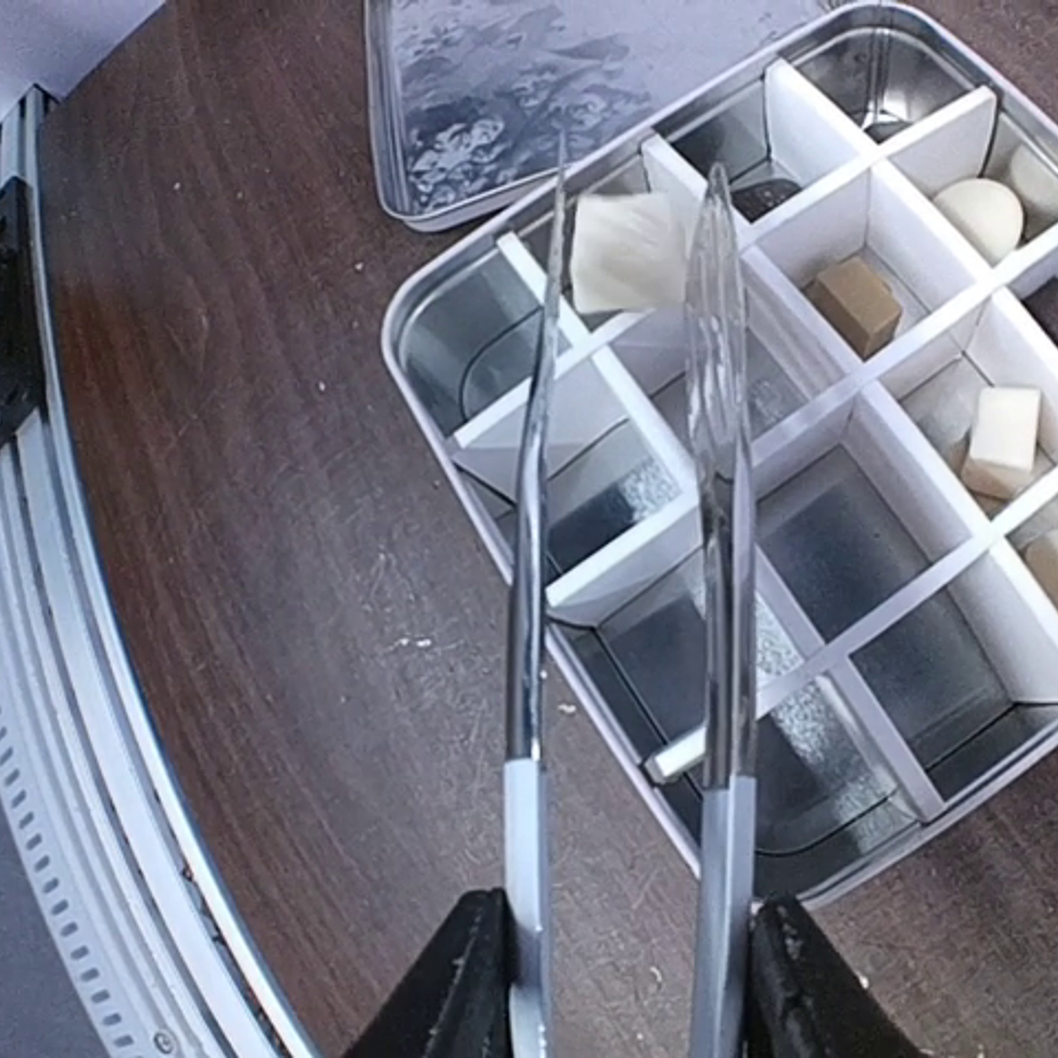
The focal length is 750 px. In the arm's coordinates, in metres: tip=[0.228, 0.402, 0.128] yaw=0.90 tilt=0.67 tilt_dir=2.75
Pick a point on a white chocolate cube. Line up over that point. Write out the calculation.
White chocolate cube: pixel (999, 461)
Going straight down, the gripper lands at: (690, 839)
Error right in the image ≈ 0.077 m
Error up in the image ≈ 0.082 m
Image right, in the arm's axes = (cos(yaw), sin(yaw)) = (cos(0.90), sin(0.90)) = (0.622, 0.783)
Image up, in the arm's axes = (-sin(yaw), cos(yaw)) = (-0.783, 0.622)
Move = error right × image right + error up × image up = 0.077 × (0.622, 0.783) + 0.082 × (-0.783, 0.622) = (-0.016, 0.111) m
Target = tip + move = (0.228, 0.402) + (-0.016, 0.111) = (0.212, 0.513) m
Distance to move = √((-0.016)² + 0.111²) = 0.112 m
Lined up already (within 0.02 m)? 0.112 ≥ 0.02, so no
